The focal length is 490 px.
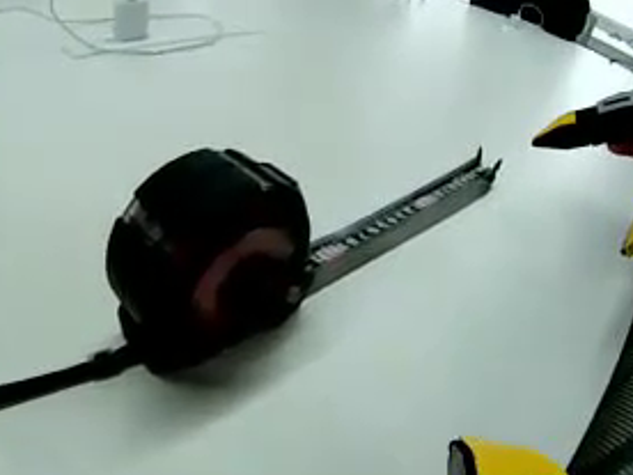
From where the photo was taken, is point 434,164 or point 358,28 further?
point 358,28

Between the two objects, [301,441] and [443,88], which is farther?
[443,88]

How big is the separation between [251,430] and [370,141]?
0.298 metres

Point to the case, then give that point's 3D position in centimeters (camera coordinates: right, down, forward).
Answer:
(207, 251), at (-3.6, 0.5, 16.1)

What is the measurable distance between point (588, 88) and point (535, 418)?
934 mm

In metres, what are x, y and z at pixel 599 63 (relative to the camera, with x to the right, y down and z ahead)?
(0.962, -0.542, 1.332)

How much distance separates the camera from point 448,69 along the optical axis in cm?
69.9

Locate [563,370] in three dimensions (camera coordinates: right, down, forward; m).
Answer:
(0.146, 0.075, 0.249)

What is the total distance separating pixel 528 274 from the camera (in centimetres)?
31.6

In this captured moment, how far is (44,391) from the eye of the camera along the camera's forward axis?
0.172 metres

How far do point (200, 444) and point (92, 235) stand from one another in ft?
0.469

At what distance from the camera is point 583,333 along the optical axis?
27.7 centimetres

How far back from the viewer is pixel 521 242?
0.346 m

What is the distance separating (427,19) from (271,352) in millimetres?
1071

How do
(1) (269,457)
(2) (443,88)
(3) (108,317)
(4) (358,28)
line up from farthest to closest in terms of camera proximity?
(4) (358,28) > (2) (443,88) > (3) (108,317) > (1) (269,457)

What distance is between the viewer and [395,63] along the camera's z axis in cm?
66.3

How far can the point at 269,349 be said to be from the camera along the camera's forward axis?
0.733 feet

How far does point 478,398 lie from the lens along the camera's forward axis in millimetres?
224
